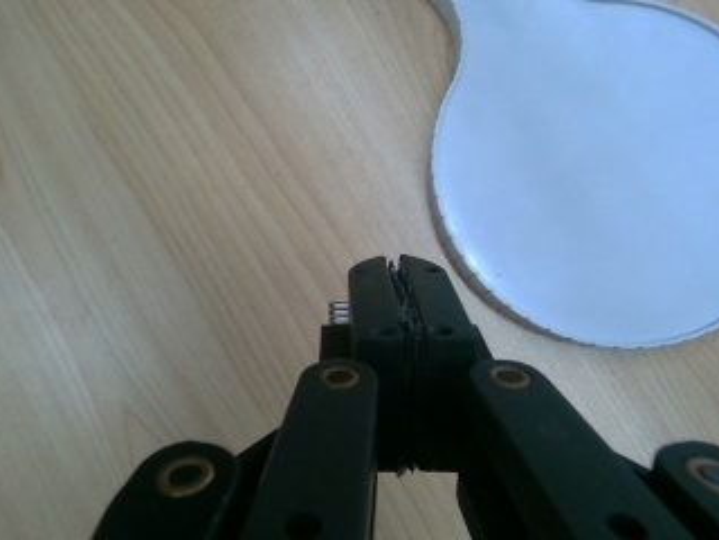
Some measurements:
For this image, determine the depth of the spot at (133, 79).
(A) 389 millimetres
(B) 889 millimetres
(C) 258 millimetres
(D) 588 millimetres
(C) 258 millimetres
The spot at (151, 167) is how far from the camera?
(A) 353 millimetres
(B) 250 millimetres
(B) 250 millimetres
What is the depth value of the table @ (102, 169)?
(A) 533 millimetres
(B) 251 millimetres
(B) 251 millimetres
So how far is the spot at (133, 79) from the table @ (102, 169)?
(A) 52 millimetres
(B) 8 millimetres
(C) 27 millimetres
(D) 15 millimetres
(A) 52 millimetres
